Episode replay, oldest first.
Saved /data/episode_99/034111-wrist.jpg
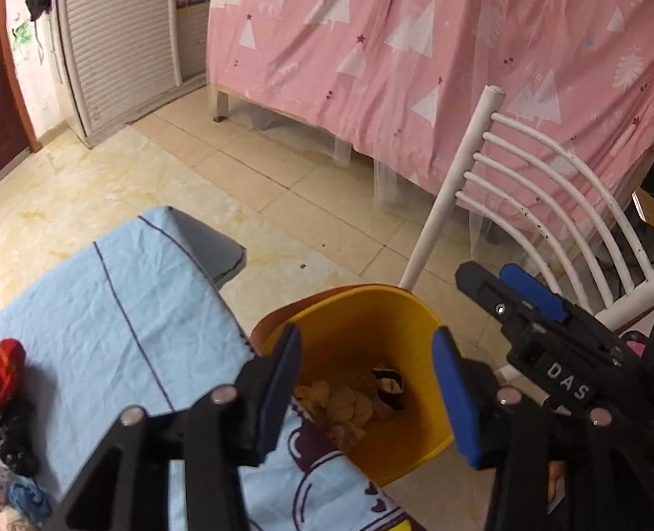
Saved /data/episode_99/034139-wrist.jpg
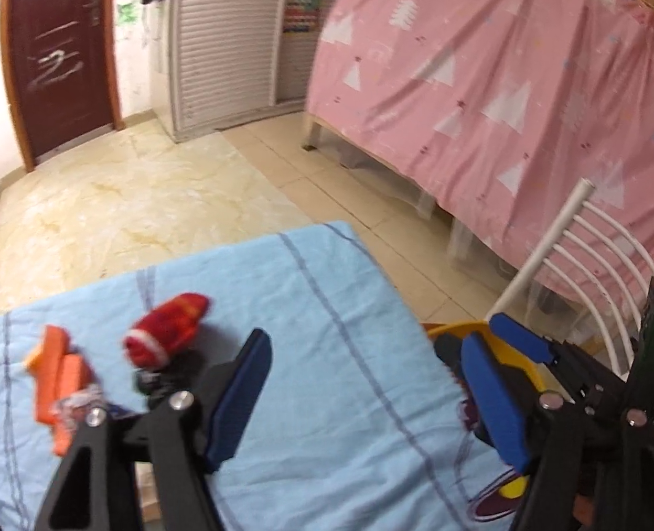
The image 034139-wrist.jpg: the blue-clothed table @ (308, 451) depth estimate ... 221 millimeters
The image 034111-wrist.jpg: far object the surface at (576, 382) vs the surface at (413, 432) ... the surface at (413, 432)
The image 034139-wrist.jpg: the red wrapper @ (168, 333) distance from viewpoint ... 231 millimeters
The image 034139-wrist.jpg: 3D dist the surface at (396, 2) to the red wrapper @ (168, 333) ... 1627 millimeters
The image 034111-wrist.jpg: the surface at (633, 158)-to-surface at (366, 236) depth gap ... 699 millimeters
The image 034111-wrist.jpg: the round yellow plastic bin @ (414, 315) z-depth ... 405 millimeters
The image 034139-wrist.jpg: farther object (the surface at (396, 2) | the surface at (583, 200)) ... the surface at (396, 2)
